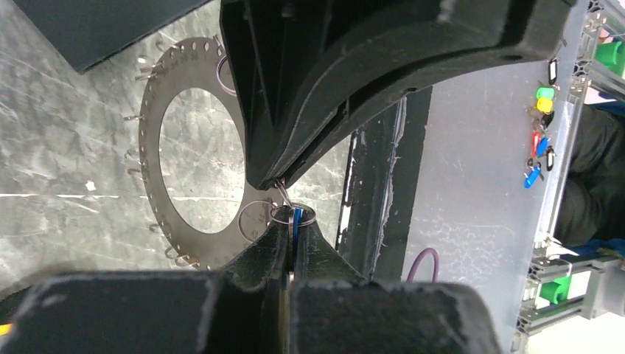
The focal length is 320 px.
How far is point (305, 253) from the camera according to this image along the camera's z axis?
0.09 meters

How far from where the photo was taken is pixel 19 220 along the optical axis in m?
0.24

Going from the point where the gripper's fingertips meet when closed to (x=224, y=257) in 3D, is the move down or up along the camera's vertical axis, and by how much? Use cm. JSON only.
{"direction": "down", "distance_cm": 2.7}

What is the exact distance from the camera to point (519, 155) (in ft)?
1.86

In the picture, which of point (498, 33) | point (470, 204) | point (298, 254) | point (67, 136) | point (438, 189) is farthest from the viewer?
point (470, 204)

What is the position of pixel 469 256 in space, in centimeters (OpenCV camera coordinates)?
(27.1, 13.2, 54.1)

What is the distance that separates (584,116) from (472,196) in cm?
59.8

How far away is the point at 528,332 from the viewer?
0.67 meters

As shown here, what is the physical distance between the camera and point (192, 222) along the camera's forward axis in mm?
304

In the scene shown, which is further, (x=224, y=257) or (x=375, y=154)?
(x=375, y=154)

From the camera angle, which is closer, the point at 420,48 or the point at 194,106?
the point at 420,48

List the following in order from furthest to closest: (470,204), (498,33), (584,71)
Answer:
(584,71) → (470,204) → (498,33)

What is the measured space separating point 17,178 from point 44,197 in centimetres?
2.1

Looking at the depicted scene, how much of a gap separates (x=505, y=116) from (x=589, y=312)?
60.9 centimetres

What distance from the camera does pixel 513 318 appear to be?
668 mm

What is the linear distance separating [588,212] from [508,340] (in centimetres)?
45.0

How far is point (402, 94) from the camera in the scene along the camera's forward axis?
0.351 feet

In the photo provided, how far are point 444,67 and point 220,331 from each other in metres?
0.08

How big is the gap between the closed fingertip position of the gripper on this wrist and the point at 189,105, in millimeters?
191

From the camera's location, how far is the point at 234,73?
13.1 cm

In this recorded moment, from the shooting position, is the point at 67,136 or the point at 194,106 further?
the point at 194,106

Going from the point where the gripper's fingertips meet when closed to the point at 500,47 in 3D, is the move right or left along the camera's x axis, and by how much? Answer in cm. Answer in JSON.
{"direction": "right", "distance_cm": 4.8}

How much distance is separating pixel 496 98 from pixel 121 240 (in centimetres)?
54.5

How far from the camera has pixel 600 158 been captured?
0.85 meters

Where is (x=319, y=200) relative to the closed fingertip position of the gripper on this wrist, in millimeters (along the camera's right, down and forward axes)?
(15, 8, 224)

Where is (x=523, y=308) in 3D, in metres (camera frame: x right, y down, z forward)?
(0.459, 0.281, 0.682)

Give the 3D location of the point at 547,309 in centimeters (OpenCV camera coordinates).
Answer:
(54.4, 30.0, 72.5)
